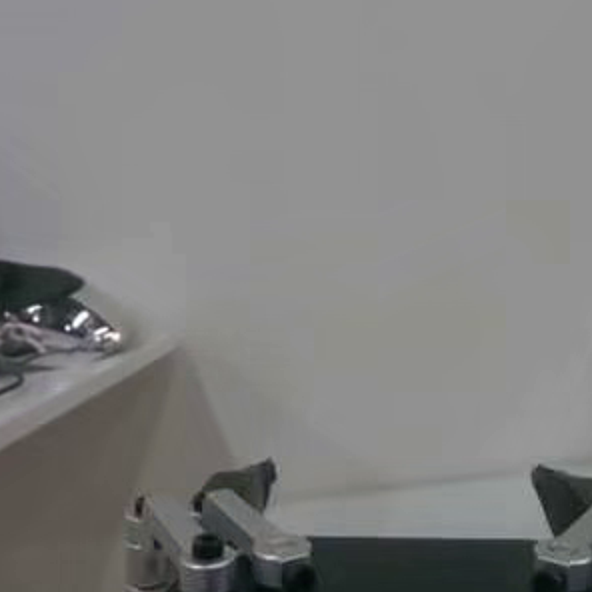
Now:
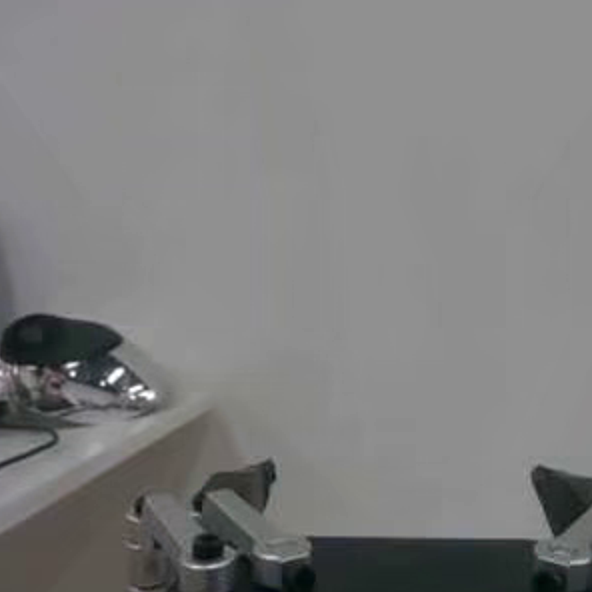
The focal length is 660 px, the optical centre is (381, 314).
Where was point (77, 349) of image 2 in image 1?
[36, 293]
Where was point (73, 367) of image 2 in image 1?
[34, 311]
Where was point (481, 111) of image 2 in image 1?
[434, 38]
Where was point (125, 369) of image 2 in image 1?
[88, 312]
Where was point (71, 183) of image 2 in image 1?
[19, 125]
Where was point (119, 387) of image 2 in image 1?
[83, 330]
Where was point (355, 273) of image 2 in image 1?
[314, 207]
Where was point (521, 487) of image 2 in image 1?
[483, 410]
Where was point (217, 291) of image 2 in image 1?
[176, 231]
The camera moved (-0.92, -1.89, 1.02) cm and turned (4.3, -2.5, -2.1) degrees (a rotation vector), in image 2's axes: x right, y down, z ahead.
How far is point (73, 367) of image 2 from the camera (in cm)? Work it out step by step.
In image 1: (34, 311)
Lens distortion: small
Corrected for the turn = (34, 311) rotated by (-4.3, 2.5, 2.1) degrees = (69, 348)
Disparity in y = 348 - 367 = -19 px
Pixels from centre = 348 - 314 = 34 px
Depth = (focal length × move down - pixels from centre × move ahead) / disparity = (660 × (-1.89) - 34 × 1.02) / (-19) = (-1247.4 - 34.68) / (-19) = -1282.08 / (-19) = 67.5 cm
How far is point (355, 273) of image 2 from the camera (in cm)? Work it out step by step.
In image 1: (314, 207)
Lens distortion: small
Corrected for the turn = (314, 207) rotated by (-4.3, 2.5, 2.1) degrees = (346, 256)
Disparity in y = 256 - 273 = -17 px
Pixels from centre = 256 - 314 = -58 px
Depth = (focal length × move down - pixels from centre × move ahead) / disparity = (660 × (-1.89) - (-58) × 1.02) / (-17) = (-1247.4 - (-59.16)) / (-17) = -1188.24 / (-17) = 69.9 cm
